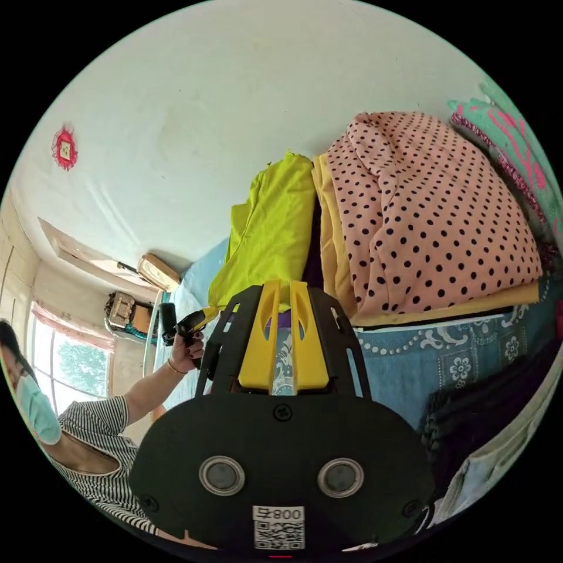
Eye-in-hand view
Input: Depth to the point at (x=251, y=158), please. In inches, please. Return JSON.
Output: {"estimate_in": 20.5}
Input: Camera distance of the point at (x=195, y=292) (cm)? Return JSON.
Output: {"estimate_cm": 99.7}
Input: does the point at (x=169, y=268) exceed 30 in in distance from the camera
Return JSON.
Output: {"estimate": true}
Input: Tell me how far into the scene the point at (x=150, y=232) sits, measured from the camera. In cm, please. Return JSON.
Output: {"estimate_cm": 85.9}
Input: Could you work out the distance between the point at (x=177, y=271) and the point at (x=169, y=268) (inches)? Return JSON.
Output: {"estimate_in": 3.4}
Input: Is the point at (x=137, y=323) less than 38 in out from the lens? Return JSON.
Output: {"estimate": false}
